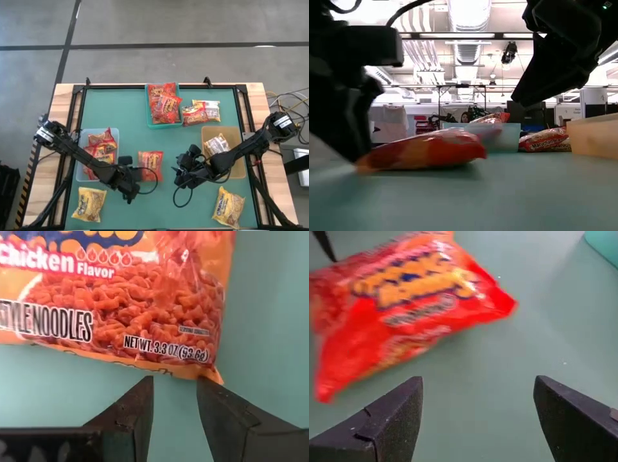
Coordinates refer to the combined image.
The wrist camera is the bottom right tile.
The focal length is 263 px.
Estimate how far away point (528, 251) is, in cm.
26.4
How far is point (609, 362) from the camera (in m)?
0.207
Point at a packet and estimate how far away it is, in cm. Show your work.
Pixel: (406, 299)
Endpoints: (315, 339), (476, 262)
Size in pixels = √((476 - 315)² + (339 - 262)²) = 178 px
Physical size ≈ 12.0 cm
Depth = focal length × physical size / size in pixels = 263 × 12.0 / 178 = 17.7 cm
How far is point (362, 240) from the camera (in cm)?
26.7
